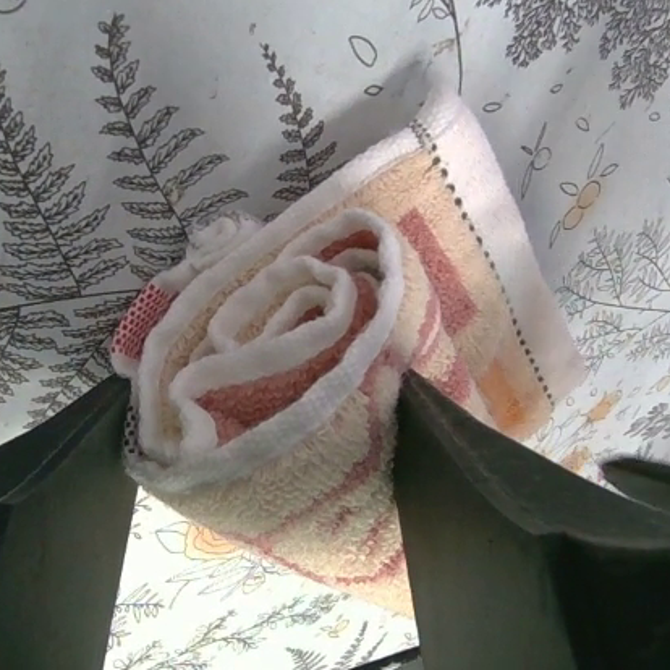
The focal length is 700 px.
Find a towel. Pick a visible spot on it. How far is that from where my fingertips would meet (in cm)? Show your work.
Where the fingertips would meet: at (264, 380), depth ≈ 14.9 cm
Towel: at (381, 285), depth ≈ 12.9 cm
Forward = object depth - fingertip depth = 12.9 - 14.9 = -2.0 cm
Right of the fingertips ≈ 2.2 cm
Down from the fingertips ≈ -2.0 cm
Total distance = √(forward² + right² + down²) = √((-2.0)² + 2.2² + (-2.0)²) = 3.6 cm
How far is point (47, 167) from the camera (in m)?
0.114
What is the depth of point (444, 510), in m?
0.098
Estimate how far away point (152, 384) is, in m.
0.129
